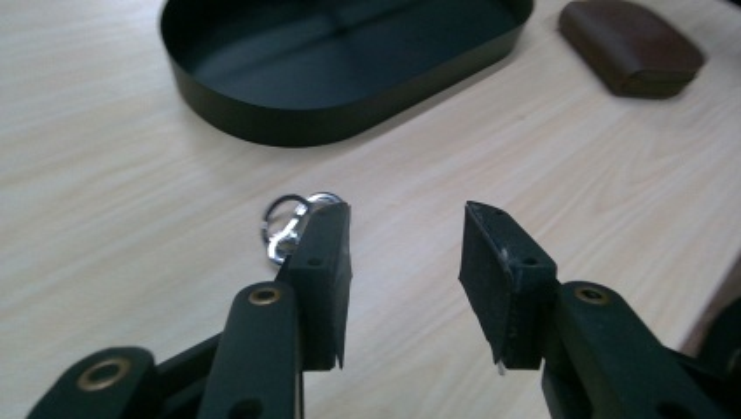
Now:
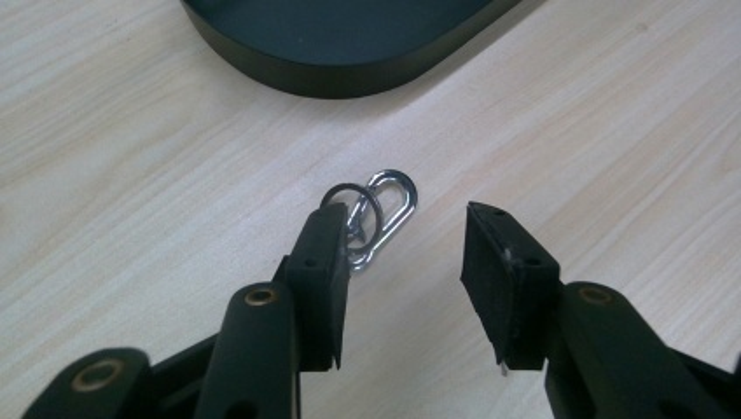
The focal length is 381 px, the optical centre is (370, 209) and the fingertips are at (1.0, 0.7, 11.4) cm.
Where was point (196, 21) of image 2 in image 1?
[182, 85]
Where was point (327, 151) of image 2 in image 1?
[275, 181]
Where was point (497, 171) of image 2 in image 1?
[416, 202]
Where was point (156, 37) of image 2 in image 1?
[148, 101]
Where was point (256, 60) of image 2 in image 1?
[226, 108]
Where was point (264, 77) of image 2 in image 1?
[231, 127]
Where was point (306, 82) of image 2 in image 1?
[265, 129]
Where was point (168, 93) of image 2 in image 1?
[149, 136]
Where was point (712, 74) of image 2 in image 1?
[576, 148]
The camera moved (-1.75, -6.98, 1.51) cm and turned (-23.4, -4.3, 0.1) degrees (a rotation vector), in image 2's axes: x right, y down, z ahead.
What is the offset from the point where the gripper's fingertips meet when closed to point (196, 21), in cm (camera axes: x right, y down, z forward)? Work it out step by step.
Match in image 1: (182, 85)
Lens distortion: small
With the camera's turn undone = (182, 85) rotated by (23.4, 4.3, -0.1) degrees = (173, -116)
Shift in y = -116 − 21 = -137 px
Pixels from centre = -116 − 209 = -325 px
Depth = (focal length × move down − pixels from centre × move ahead) ÷ shift = (381 × (-6.98) − (-325) × 1.51) ÷ (-137) = (-2659.38 − (-490.75)) ÷ (-137) = -2168.63 ÷ (-137) = 15.8 cm
Right of the camera = (x − centre x) × depth ÷ focal length = (196 − 370) × 15.8 ÷ 381 = -7.2 cm
Down from the camera = (y − centre y) × depth ÷ focal length = (21 − 209) × 15.8 ÷ 381 = -7.8 cm
From the fingertips = (right, down, depth) − fingertips = (-7.2, -7.8, 15.8) − (1.0, 0.7, 11.4) = (-8.2, -8.5, 4.4) cm
Between the fingers? no
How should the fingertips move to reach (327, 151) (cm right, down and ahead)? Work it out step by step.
Match in image 1: (275, 181)
Lens distortion: small
With the camera's turn undone = (275, 181) rotated by (23.4, 4.3, -0.1) degrees = (295, 12)
Shift in y = 12 − 151 = -139 px
Pixels from centre = 12 − 209 = -197 px
Depth = (focal length × move down − pixels from centre × move ahead) ÷ shift = (381 × (-6.98) − (-197) × 1.51) ÷ (-139) = (-2659.38 − (-297.47)) ÷ (-139) = -2361.91 ÷ (-139) = 17.0 cm
Right of the camera = (x − centre x) × depth ÷ focal length = (327 − 370) × 17.0 ÷ 381 = -1.9 cm
Down from the camera = (y − centre y) × depth ÷ focal length = (151 − 209) × 17.0 ÷ 381 = -2.6 cm
From the fingertips = (right, down, depth) − fingertips = (-1.9, -2.6, 17.0) − (1.0, 0.7, 11.4) = (-2.9, -3.3, 5.6) cm
Between the fingers? no
